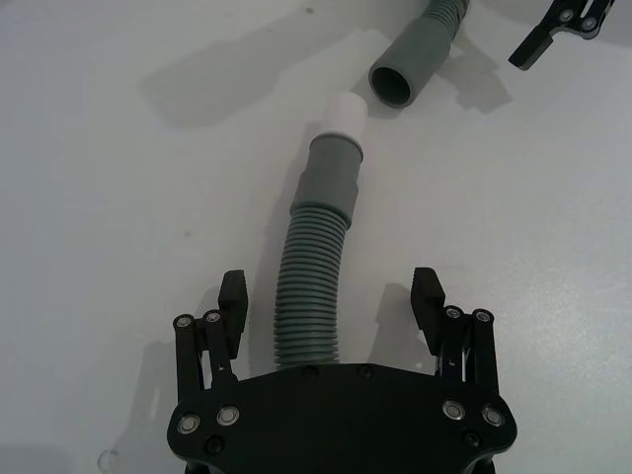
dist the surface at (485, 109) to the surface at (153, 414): 246 mm
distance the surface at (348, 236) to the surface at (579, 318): 119 mm
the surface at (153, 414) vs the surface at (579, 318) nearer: the surface at (153, 414)
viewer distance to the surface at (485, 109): 243 mm
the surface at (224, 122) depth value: 214 mm
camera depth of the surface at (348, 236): 185 mm
